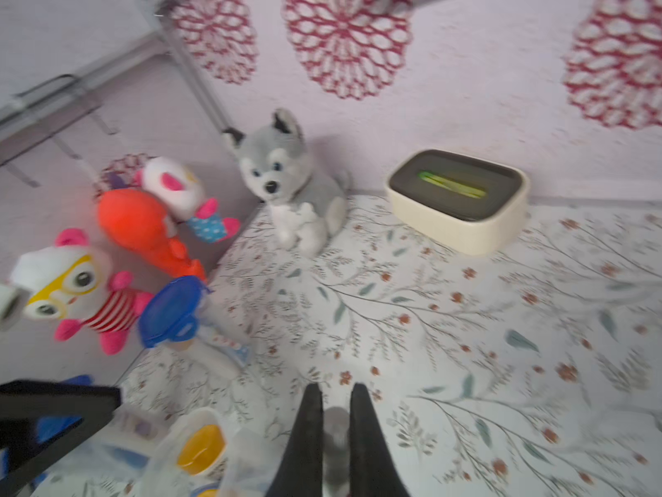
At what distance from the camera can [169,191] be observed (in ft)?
1.691

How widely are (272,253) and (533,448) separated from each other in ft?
1.562

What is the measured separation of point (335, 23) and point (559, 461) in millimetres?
550

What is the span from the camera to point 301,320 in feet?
1.465

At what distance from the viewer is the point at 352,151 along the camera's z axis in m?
0.566

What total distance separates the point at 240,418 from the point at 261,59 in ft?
1.834

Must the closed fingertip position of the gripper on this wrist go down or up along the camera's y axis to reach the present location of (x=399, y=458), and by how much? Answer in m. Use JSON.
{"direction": "down", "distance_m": 0.152}

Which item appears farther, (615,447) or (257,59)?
(257,59)

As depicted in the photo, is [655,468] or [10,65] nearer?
[655,468]

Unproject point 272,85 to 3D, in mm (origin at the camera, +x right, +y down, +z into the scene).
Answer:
(-115, -300, 545)

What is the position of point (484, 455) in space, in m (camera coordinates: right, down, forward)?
(0.146, 0.182, 0.263)

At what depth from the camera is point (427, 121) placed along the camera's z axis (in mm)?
451

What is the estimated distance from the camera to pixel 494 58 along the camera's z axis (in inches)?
13.85

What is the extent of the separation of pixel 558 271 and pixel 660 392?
134 millimetres

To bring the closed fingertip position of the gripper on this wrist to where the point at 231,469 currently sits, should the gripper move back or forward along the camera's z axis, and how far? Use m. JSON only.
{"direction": "forward", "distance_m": 0.122}

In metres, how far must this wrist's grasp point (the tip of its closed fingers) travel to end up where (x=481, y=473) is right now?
0.255

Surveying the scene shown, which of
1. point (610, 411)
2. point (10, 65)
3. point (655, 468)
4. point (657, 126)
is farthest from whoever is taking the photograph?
point (10, 65)

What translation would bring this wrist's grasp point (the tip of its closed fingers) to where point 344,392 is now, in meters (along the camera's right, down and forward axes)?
(0.015, 0.118, 0.254)

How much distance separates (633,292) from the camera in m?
0.295

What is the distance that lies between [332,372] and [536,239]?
1.071 feet

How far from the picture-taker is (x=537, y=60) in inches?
13.12

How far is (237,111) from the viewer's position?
2.119 ft

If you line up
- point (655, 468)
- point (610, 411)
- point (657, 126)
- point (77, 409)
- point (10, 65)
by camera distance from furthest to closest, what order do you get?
point (10, 65)
point (657, 126)
point (610, 411)
point (655, 468)
point (77, 409)

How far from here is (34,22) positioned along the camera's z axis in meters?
0.434

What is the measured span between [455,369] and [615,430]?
0.133 metres

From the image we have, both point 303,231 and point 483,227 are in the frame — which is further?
point 303,231

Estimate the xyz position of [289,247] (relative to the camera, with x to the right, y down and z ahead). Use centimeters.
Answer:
(-8.2, -0.2, 55.8)
